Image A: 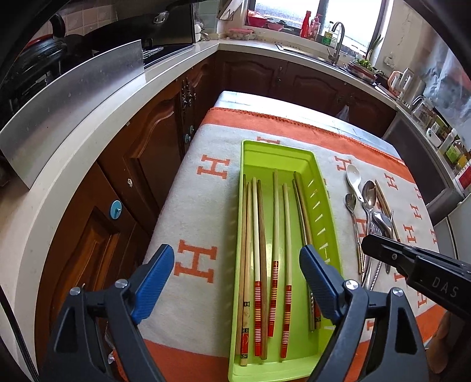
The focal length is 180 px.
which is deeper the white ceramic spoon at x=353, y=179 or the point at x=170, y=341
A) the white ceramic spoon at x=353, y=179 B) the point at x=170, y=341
A
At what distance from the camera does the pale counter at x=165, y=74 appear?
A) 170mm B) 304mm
B
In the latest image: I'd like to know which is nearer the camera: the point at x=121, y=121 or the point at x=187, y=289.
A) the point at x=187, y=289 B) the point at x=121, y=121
A
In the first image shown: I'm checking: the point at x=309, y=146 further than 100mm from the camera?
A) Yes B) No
A
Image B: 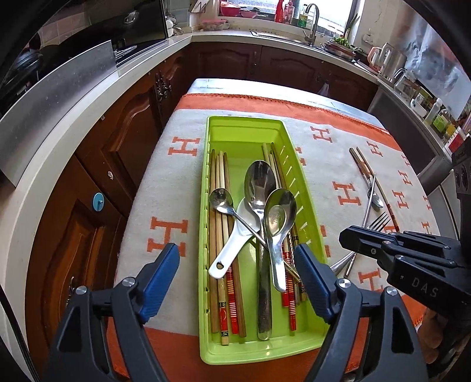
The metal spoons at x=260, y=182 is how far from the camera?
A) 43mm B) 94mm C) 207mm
C
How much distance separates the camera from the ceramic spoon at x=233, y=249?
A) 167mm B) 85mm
A
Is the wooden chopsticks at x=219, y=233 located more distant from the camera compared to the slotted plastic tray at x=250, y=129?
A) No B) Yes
A
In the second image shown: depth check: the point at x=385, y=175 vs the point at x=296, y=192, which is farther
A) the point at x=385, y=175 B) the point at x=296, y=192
A
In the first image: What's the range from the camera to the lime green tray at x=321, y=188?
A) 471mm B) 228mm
B
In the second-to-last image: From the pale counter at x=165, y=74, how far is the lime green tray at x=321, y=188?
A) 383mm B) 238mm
A
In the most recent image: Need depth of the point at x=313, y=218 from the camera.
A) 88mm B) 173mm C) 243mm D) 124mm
B
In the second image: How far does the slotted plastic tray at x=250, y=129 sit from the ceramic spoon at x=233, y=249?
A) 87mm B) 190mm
B
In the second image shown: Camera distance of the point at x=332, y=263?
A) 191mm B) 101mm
A
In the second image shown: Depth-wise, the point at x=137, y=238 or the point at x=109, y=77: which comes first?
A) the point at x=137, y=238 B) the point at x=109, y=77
A
